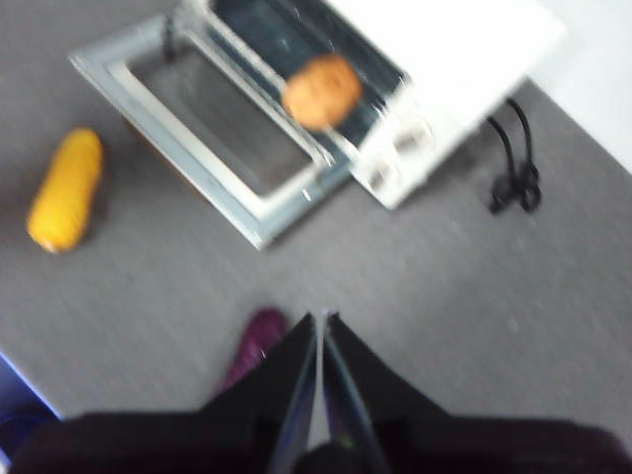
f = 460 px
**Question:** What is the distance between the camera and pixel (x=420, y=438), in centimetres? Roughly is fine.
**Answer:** 5 centimetres

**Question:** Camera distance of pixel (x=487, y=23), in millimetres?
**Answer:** 440 millimetres

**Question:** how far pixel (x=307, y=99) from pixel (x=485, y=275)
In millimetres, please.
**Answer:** 312 millimetres

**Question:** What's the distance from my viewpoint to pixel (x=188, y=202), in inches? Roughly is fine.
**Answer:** 20 inches

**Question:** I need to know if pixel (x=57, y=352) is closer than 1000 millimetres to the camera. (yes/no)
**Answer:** yes

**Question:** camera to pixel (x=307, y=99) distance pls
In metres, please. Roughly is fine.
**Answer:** 0.45 metres

